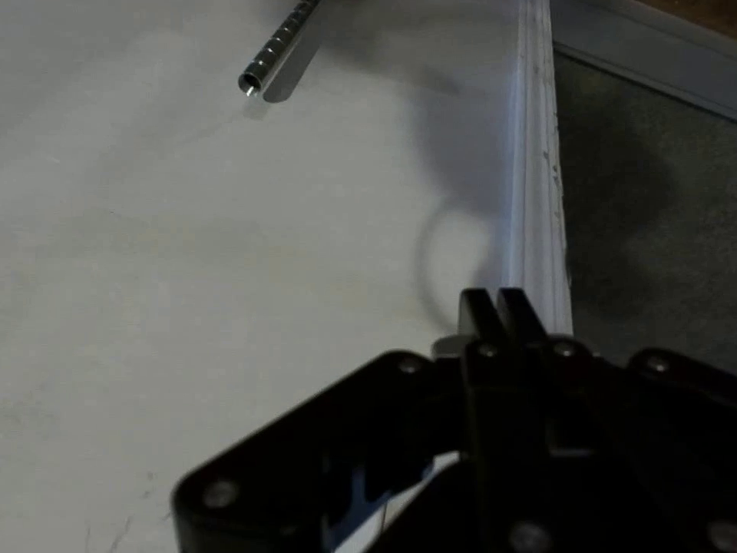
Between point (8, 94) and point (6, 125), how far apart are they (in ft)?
0.138

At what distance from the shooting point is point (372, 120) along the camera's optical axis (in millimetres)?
578

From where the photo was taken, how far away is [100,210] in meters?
0.424

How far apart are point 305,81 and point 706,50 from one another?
1.181m

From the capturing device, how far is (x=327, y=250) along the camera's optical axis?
0.449 meters

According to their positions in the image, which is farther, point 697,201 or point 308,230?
point 697,201

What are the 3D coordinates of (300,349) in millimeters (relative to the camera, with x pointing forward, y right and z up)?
(387, -46, -50)

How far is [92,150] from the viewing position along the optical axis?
0.461 metres

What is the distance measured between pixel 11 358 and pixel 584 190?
4.725 feet

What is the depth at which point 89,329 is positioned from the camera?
0.363 meters

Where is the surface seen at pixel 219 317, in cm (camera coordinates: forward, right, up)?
(38.9, -10.1, -2.8)

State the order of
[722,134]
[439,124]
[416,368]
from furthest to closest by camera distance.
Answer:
[722,134] > [439,124] > [416,368]

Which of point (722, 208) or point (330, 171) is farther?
point (722, 208)

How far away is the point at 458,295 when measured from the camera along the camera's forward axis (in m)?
0.448

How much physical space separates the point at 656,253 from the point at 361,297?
4.526ft

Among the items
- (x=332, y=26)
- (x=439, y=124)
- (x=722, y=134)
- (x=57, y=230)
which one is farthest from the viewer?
(x=722, y=134)

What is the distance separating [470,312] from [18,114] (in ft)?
1.521

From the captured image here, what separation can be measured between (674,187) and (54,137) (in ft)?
4.728

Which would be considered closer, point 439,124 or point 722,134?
point 439,124

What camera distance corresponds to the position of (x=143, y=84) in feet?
1.741

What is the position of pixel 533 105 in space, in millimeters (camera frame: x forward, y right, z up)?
(661, 197, 203)

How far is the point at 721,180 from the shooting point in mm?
1404

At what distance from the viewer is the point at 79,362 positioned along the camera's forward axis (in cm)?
34.8
